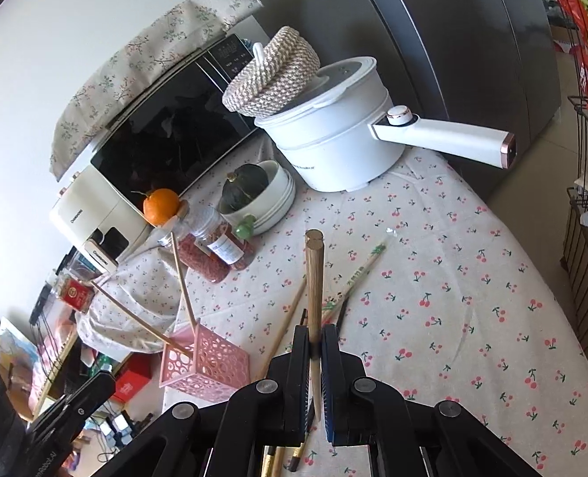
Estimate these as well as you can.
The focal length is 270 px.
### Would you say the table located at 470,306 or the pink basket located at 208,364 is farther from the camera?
The pink basket.

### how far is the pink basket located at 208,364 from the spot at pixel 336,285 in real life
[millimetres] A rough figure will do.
194 millimeters.

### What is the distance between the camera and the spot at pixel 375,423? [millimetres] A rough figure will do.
58 millimeters.

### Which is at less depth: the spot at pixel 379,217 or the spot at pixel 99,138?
The spot at pixel 379,217.

